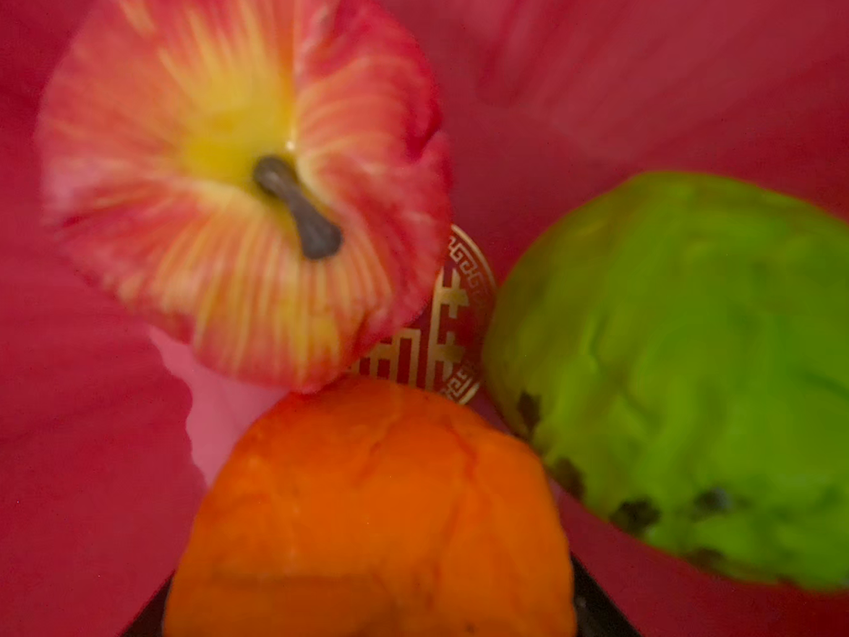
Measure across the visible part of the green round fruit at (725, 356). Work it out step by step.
Physical span ≈ 5.5 cm
Edge pixels: (662, 551), (779, 194)
Apparent span = √((779 − 662)² + (551 − 194)²) = 376 px
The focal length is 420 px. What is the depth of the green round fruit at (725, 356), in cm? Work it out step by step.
Distance from the camera = focal length × physical span ÷ apparent span = 420 × 5.5 ÷ 376 = 6.1 cm
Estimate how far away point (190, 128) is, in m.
0.05
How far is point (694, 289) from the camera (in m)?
0.06
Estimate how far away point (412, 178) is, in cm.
5.4
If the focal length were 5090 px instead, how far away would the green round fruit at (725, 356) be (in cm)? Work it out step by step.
Distance from the camera = focal length × physical span ÷ apparent span = 5090 × 5.5 ÷ 376 = 74.5 cm
